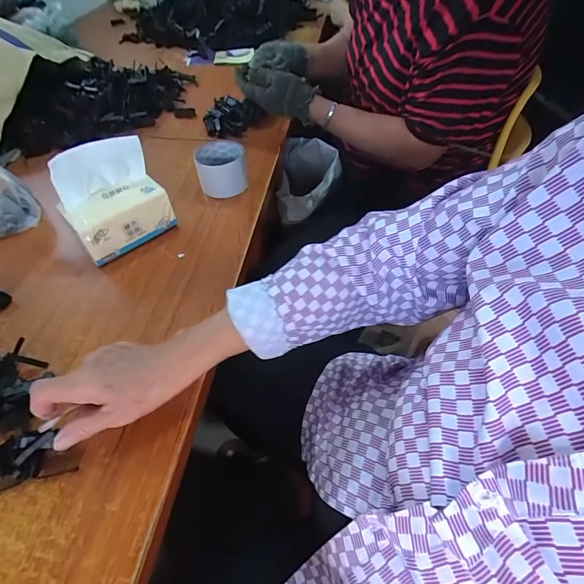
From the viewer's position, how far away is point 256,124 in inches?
29.18

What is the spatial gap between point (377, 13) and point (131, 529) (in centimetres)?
83.7

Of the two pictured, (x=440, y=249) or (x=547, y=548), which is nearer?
(x=547, y=548)

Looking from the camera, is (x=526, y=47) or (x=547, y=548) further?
(x=526, y=47)

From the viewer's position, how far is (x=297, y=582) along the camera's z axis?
0.342 metres

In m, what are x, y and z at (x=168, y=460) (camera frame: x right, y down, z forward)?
(-0.119, 0.162, 0.335)

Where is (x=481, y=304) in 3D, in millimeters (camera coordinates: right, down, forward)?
(126, 8, 233)

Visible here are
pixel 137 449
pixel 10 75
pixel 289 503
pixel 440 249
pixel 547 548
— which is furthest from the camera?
pixel 10 75

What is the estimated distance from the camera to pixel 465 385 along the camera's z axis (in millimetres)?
252

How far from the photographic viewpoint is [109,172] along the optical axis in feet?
1.575

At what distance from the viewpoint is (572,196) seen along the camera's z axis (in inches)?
8.11

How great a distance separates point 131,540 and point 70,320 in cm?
27.5

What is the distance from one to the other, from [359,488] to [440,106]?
1.822 feet

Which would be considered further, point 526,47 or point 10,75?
point 10,75

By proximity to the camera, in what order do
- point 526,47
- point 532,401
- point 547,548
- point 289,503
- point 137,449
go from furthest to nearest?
point 526,47 > point 289,503 > point 137,449 > point 532,401 > point 547,548

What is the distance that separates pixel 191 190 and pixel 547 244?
0.553 meters

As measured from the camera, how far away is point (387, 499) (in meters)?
0.285

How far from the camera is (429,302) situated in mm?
320

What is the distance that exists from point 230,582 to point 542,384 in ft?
1.374

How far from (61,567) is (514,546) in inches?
13.37

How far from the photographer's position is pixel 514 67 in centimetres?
54.3

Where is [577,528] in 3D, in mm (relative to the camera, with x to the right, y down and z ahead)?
(140, 116, 171)

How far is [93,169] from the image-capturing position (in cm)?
46.6
